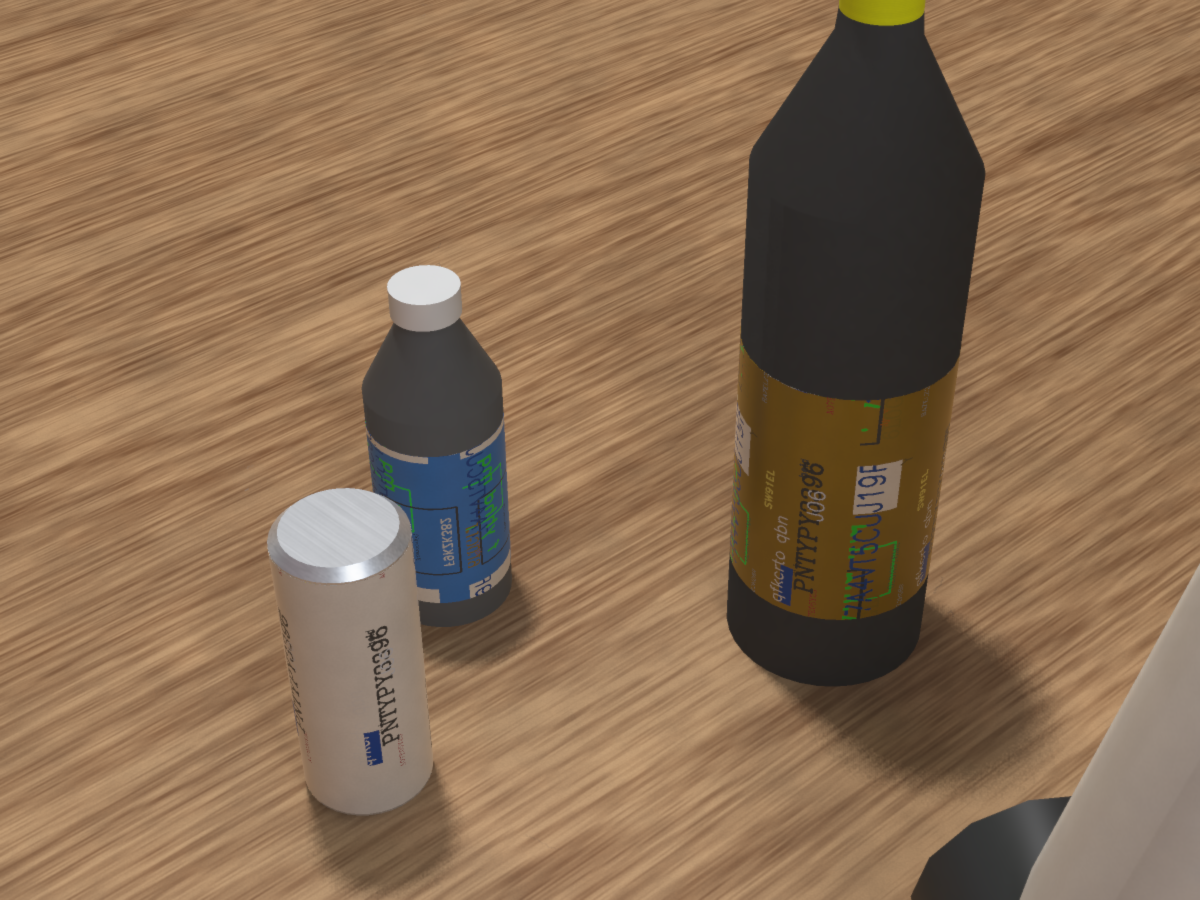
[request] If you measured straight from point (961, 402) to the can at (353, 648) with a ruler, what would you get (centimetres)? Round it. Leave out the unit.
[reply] 41
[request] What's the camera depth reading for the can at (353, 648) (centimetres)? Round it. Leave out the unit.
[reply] 66
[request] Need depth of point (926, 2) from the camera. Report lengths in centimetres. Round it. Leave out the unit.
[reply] 133
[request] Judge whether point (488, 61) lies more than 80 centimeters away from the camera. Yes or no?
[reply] yes
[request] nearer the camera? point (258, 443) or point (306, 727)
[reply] point (306, 727)
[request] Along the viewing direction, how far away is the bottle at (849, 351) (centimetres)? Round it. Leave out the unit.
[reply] 67
